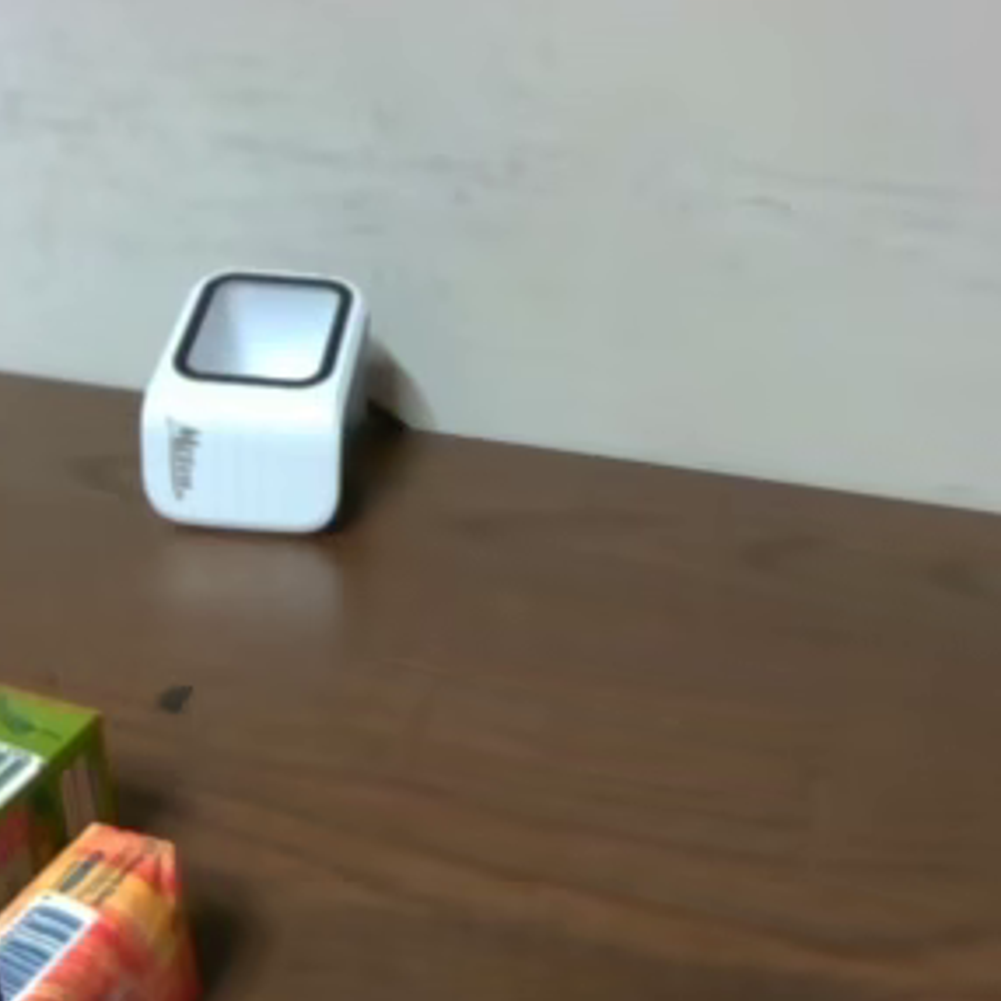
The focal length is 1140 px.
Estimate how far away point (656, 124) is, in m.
0.529
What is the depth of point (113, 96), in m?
0.571
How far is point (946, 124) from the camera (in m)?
0.507
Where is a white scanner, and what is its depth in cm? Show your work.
Pixel: (253, 407)
Endpoints: (147, 391), (359, 409)
Apparent span = √((359 − 147)² + (409 − 391)²) = 213 px
Physical span ≈ 9.0 cm
Distance from the camera = focal length × physical span / apparent span = 1140 × 9.0 / 213 = 48.2 cm
